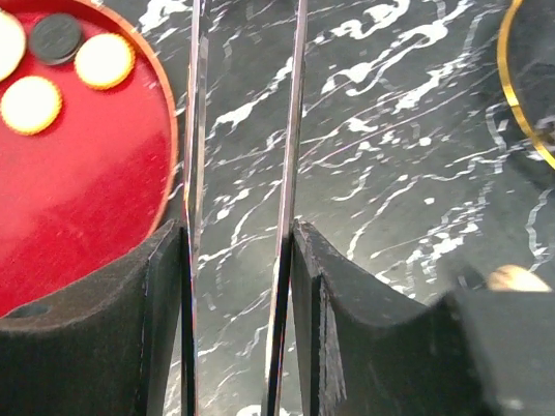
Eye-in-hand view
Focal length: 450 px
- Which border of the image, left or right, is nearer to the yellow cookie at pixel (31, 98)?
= left
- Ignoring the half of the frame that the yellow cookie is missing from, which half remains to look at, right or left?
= left
